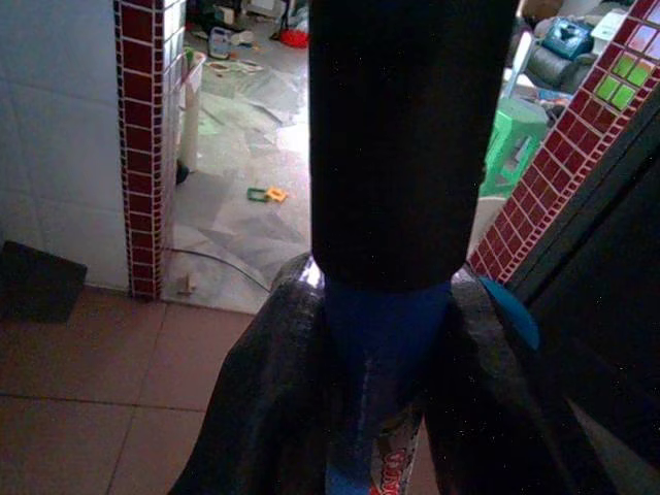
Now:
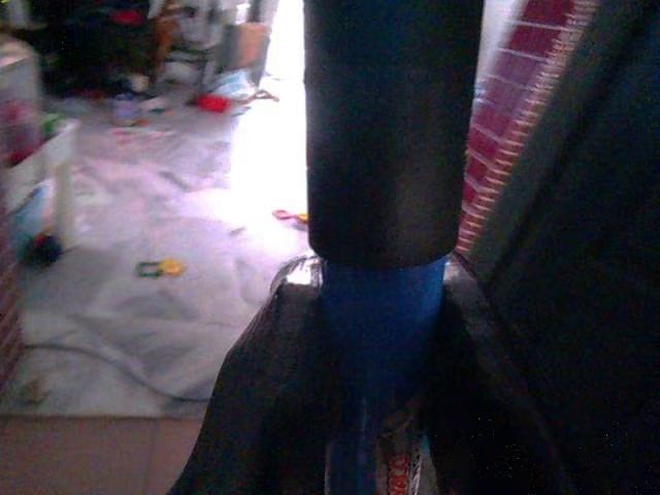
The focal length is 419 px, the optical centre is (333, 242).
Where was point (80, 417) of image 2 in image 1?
[221, 309]
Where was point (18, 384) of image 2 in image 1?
[173, 278]
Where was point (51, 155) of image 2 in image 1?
[192, 84]
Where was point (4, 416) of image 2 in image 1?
[167, 300]
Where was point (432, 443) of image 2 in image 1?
on the gripper
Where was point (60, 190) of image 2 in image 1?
[192, 117]
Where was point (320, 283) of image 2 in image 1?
on the gripper
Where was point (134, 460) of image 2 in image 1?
hidden
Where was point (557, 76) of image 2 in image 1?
out of view
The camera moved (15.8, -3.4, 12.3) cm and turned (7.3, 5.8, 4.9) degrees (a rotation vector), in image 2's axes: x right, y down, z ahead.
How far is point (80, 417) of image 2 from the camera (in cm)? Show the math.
Same point in image 1: (221, 309)
Lens distortion: small
Without the rotation = (221, 309) rotated by (-7.3, -5.8, -4.9) degrees = (179, 380)
Disparity in x = 179 - 80 = 99 px
Pixels from centre = 179 - 333 = -154 px
Depth = (focal length * move right - pixels from centre * move ahead) / disparity = (419 * 15.8 - (-154) * 12.3) / 99 = (6620.2 - (-1894.2)) / 99 = 8514.4 / 99 = 86.0 cm
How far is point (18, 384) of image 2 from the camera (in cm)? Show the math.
Same point in image 1: (173, 278)
Lens distortion: small
Without the rotation = (173, 278) rotated by (-7.3, -5.8, -4.9) degrees = (124, 352)
Disparity in x = 124 - 18 = 106 px
Pixels from centre = 124 - 333 = -209 px
Depth = (focal length * move right - pixels from centre * move ahead) / disparity = (419 * 15.8 - (-209) * 12.3) / 106 = (6620.2 - (-2570.7)) / 106 = 9190.9 / 106 = 86.7 cm
